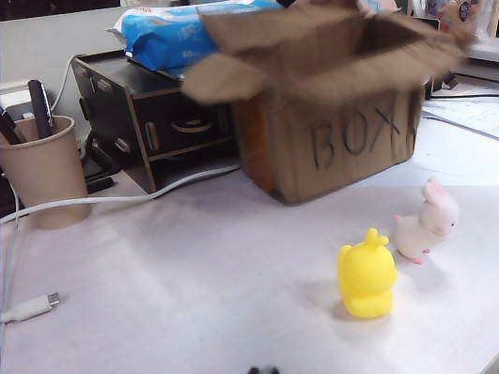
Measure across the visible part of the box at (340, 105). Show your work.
Physical span: about 24.0 cm
Edges: (220, 48), (415, 141)
Span in pixels = sqrt((415 - 220)^2 + (141 - 48)^2) = 216 px
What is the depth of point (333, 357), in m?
0.275
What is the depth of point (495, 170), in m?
0.482
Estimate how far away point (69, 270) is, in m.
0.365
